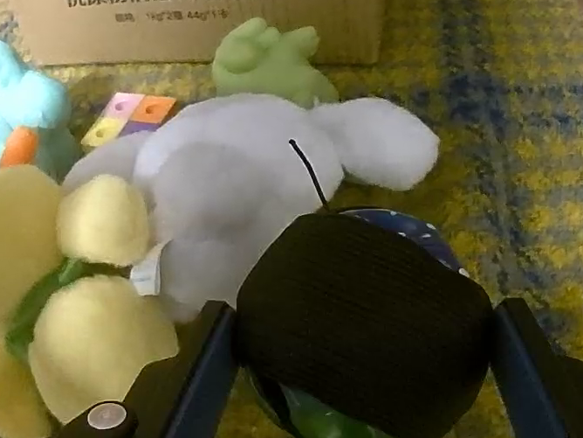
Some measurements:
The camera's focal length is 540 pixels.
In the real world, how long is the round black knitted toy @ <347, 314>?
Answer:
2.2in.
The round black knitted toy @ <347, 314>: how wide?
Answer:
1.5in.
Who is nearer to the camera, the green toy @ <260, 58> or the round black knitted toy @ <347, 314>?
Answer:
The round black knitted toy.
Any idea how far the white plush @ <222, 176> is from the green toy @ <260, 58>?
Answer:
3.5in.
